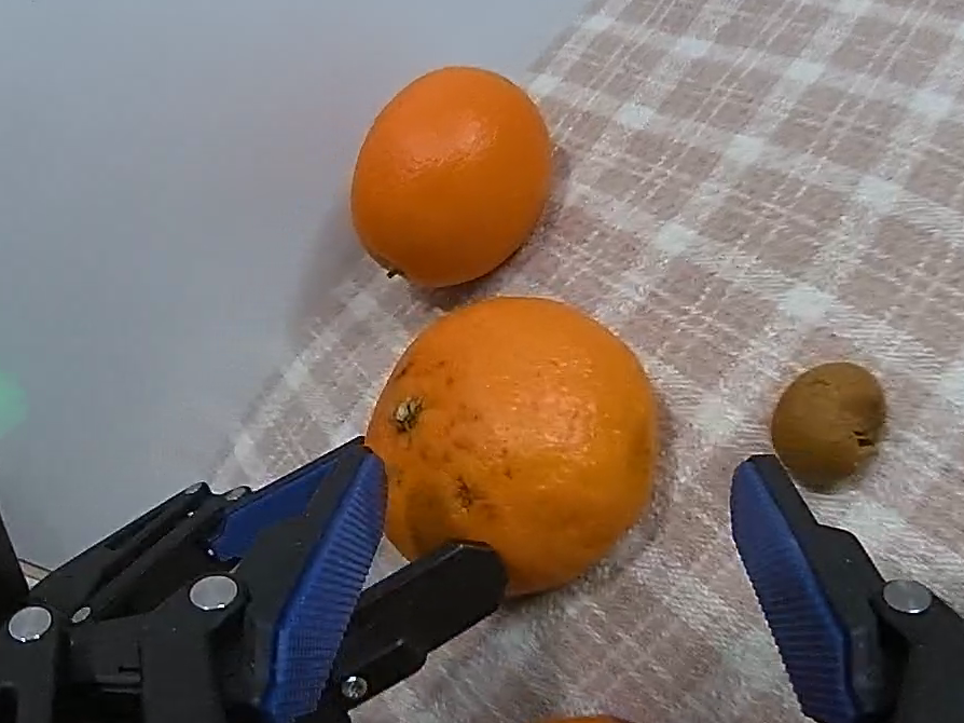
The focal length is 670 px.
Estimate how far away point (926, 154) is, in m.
0.164
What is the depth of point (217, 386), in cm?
25.6
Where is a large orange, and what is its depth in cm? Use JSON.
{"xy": [513, 422], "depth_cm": 13.1}
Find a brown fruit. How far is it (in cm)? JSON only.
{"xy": [830, 418], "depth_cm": 12.6}
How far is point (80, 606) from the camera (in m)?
0.124
